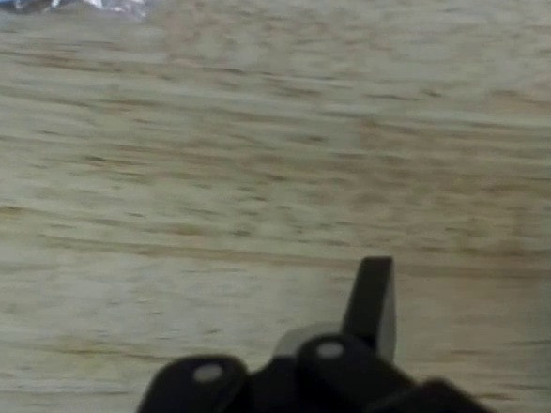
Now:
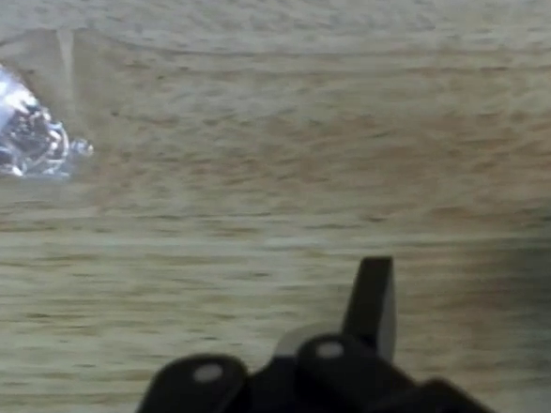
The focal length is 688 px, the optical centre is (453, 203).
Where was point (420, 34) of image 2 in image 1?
out of view
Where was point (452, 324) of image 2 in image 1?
[496, 208]
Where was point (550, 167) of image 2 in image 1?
out of view
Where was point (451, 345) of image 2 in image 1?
[491, 230]
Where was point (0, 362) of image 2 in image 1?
[50, 203]
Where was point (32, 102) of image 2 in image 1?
out of view
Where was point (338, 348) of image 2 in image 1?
on the gripper
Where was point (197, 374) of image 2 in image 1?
on the gripper
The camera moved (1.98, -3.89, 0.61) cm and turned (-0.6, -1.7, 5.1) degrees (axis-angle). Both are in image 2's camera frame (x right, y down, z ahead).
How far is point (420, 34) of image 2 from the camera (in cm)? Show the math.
Match in image 1: out of view, so can't triangulate
Estimated depth ~ 18.6 cm
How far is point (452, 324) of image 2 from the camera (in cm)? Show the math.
Match in image 1: (496, 208)
Lens distortion: small
Corrected for the turn = (496, 208) rotated by (0.6, 1.7, -5.1) degrees = (516, 196)
Parallax in y = 196 - 324 = -128 px
Pixels from centre = 196 - 203 = -7 px
Depth = (focal length * move down - pixels from centre * move ahead) / parallax = (688 * (-3.89) - (-7) * 0.61) / (-128) = (-2676.32 - (-4.27)) / (-128) = -2672.05 / (-128) = 20.9 cm
